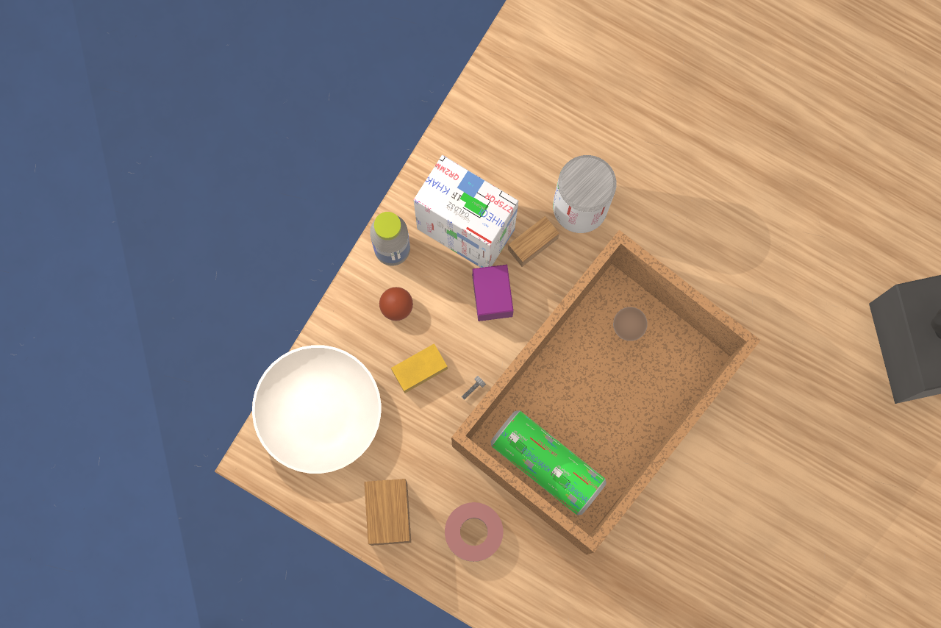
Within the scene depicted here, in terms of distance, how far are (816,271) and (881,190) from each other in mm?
129

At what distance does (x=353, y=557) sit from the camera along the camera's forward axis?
282.2cm

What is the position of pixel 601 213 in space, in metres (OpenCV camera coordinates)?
(0.151, -0.115, 1.930)

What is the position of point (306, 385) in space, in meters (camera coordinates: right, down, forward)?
(-0.192, 0.084, 1.976)

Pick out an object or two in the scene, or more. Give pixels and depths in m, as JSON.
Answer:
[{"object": "can", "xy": [584, 193], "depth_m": 1.895}, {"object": "bottle", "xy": [390, 239], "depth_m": 1.888}]

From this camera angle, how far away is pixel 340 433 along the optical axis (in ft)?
6.454

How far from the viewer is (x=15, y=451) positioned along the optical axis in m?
2.849

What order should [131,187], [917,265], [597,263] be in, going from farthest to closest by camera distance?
[131,187]
[917,265]
[597,263]

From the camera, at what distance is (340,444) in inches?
77.23

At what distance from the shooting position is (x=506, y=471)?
1.845 m

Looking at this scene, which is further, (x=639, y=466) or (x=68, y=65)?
(x=68, y=65)

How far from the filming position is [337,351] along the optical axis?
1.955m

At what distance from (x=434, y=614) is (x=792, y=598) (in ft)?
3.221

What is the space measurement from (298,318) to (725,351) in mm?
1089

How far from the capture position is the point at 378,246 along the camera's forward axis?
1914 mm

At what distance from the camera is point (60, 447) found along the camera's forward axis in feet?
9.350

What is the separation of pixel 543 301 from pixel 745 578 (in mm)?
398

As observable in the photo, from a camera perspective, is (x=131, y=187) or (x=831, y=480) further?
(x=131, y=187)
